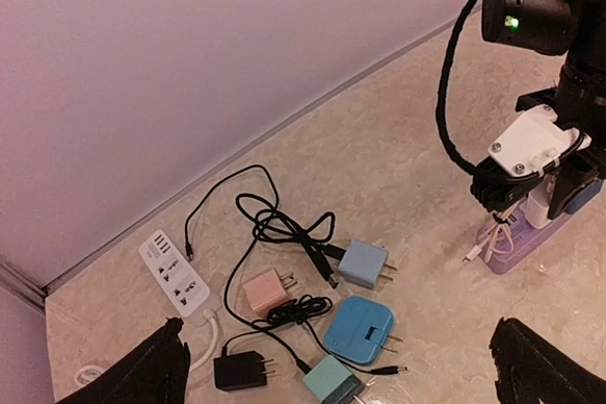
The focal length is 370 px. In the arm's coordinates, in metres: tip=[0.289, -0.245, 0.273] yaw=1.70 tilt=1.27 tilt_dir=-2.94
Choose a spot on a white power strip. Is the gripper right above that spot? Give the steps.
White power strip: pixel (188, 292)
Going straight down, the gripper lands: below the image
Offset right in the image ≈ -0.237 m
Offset up in the image ≈ 0.153 m
Image right, in the arm's axes = (cos(yaw), sin(yaw)) = (cos(1.70), sin(1.70)) = (-0.129, 0.992)
Image up, in the arm's axes = (-sin(yaw), cos(yaw)) = (-0.992, -0.129)
Move = offset right × image right + offset up × image up = -0.237 × (-0.129, 0.992) + 0.153 × (-0.992, -0.129) = (-0.121, -0.255) m
Goal = tip + move = (0.289, -0.245) + (-0.121, -0.255) = (0.168, -0.500) m
Length of the move = √((-0.121)² + (-0.255)²) = 0.282 m
Lined up (within 0.02 m)? 0.282 ≥ 0.02, so no
